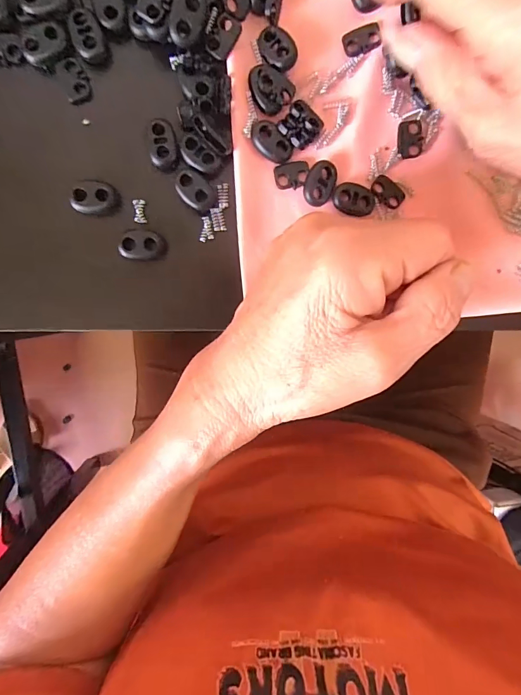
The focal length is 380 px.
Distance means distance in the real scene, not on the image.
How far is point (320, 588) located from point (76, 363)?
905mm

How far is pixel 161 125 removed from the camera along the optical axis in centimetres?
18.4

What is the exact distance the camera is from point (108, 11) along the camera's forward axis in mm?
177

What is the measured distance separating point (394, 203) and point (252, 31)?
105mm

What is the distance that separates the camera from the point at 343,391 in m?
0.138

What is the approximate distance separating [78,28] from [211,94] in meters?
0.065

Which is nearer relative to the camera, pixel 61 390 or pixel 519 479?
pixel 519 479

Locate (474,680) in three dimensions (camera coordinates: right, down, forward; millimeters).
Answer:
(95, 148, 164)

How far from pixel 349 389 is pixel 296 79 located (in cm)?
15.6

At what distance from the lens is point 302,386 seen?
5.60 inches

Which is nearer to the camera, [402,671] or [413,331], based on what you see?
[413,331]

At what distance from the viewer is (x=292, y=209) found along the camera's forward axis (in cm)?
19.6

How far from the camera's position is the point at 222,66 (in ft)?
0.591

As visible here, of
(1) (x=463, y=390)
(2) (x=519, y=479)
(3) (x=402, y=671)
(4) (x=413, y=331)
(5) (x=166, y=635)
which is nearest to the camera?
(4) (x=413, y=331)

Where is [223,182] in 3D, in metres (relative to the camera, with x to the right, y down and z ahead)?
(-0.018, -0.082, 0.191)

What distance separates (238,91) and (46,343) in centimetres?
85.5

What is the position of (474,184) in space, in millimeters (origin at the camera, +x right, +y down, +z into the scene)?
(114, -87, 199)

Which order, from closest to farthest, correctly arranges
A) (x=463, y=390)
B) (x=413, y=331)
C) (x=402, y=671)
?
(x=413, y=331) < (x=402, y=671) < (x=463, y=390)

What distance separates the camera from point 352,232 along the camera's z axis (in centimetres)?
12.9

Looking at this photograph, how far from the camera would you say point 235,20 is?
0.577 ft

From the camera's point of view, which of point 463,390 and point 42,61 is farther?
point 463,390

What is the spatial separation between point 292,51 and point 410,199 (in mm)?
91

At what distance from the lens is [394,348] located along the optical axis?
5.19 inches
